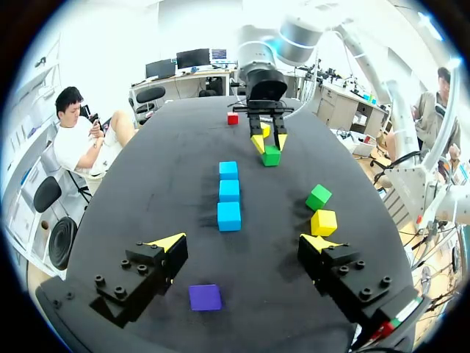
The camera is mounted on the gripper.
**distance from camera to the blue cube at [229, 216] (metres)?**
0.20 metres

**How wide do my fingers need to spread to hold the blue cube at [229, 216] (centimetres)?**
3 centimetres

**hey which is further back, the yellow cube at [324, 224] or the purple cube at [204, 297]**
the yellow cube

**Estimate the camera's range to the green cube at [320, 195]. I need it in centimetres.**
23 centimetres

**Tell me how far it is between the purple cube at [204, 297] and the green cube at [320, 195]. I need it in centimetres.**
22 centimetres

